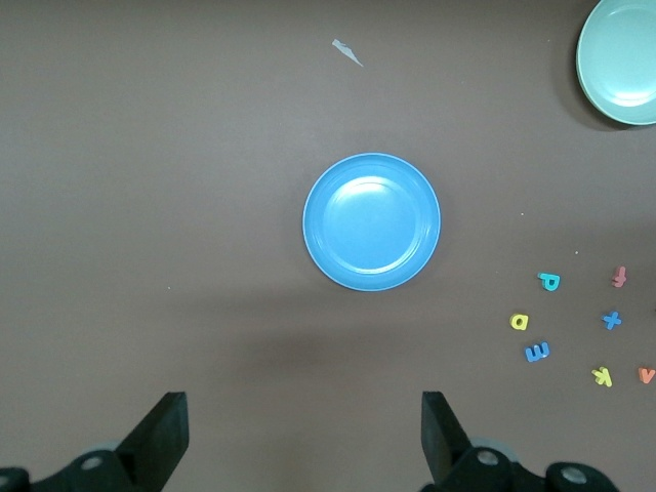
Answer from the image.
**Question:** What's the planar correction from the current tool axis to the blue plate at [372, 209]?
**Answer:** Move 7.0 cm right and 8.5 cm up.

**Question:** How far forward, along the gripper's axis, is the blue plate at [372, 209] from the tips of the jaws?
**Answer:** About 42.5 cm.

